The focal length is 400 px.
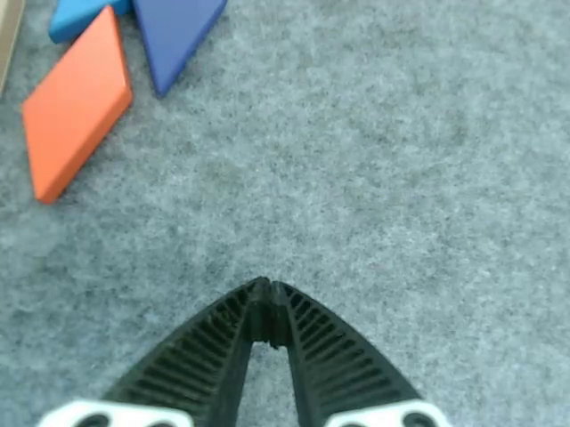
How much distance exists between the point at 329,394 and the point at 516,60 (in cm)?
15.2

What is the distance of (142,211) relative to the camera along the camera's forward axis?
139mm

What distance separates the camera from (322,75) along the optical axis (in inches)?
6.09

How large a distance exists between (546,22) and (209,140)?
0.484 feet

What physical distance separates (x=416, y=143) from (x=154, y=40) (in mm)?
102

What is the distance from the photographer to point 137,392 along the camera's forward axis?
0.262 ft

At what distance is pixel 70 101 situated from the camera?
0.14 metres

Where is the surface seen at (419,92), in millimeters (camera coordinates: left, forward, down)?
(-48, 156, -47)

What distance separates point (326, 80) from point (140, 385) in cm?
12.0

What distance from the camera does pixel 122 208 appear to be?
0.14 m

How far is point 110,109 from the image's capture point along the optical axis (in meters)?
0.14

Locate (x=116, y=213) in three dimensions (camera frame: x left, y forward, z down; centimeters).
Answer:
(6.1, 13.8, 0.0)

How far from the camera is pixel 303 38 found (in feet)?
0.52

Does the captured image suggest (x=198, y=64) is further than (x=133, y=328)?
Yes

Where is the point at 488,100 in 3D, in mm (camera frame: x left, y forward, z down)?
(-76, 158, -44)

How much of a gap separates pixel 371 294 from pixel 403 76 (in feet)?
0.28

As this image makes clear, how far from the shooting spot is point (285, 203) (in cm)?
14.4

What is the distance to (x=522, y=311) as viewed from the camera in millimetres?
143

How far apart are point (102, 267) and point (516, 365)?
14.5 centimetres
